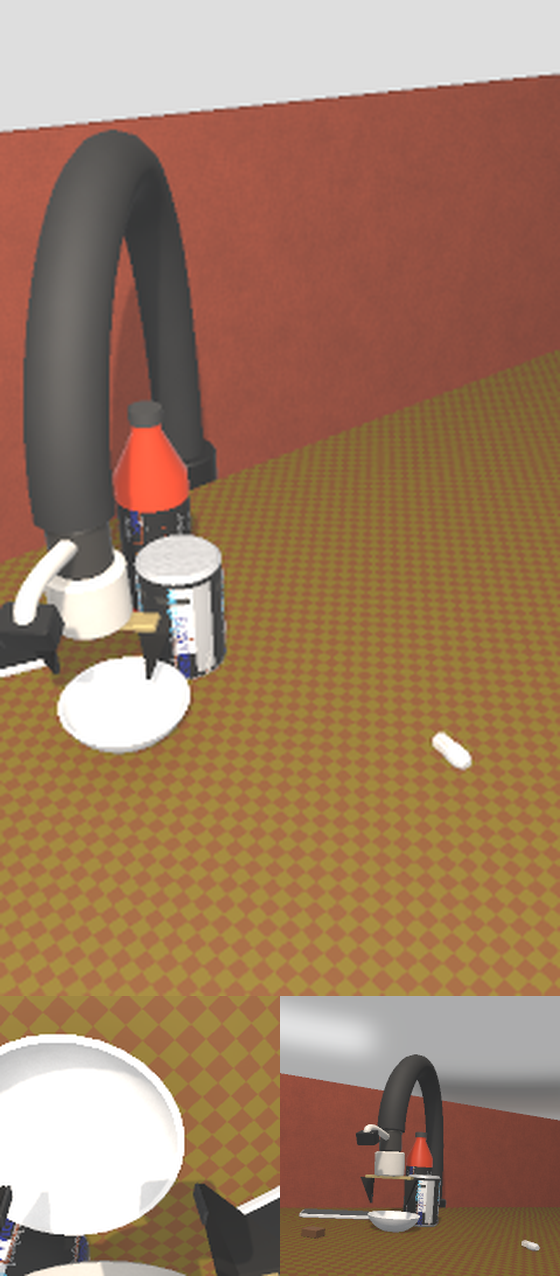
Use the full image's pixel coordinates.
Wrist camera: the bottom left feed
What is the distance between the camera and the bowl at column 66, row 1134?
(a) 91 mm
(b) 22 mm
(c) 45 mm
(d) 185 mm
d
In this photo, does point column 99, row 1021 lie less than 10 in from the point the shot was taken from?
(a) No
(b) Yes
b
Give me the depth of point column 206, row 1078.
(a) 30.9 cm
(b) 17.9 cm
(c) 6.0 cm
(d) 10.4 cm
b
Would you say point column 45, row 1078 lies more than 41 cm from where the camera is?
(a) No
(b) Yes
a
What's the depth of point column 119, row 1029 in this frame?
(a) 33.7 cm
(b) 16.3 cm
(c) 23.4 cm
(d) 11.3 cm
b
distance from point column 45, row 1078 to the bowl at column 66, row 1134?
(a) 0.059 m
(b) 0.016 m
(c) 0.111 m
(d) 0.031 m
d
